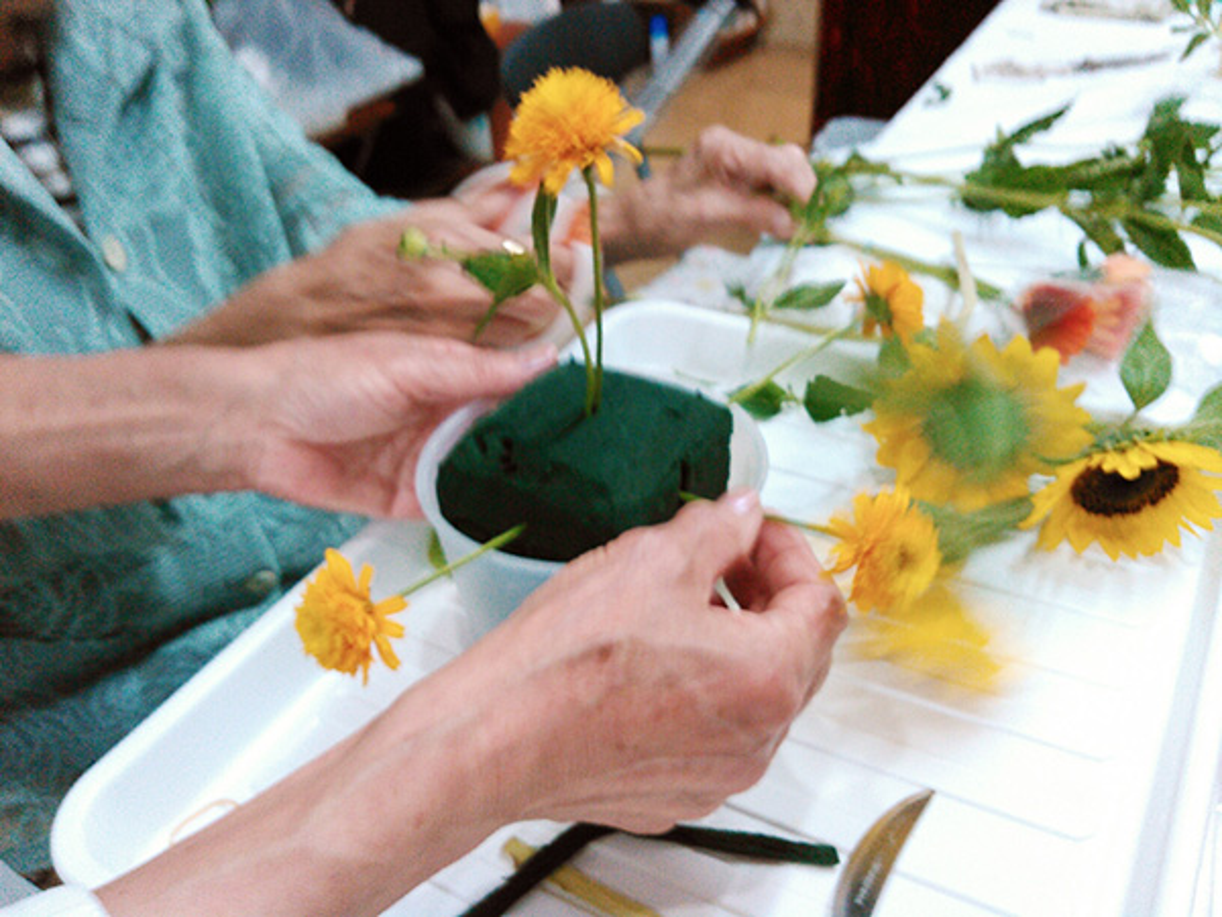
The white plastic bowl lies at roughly 40 cm from the camera.
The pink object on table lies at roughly 46 cm from the camera.
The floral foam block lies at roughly 38 cm from the camera.
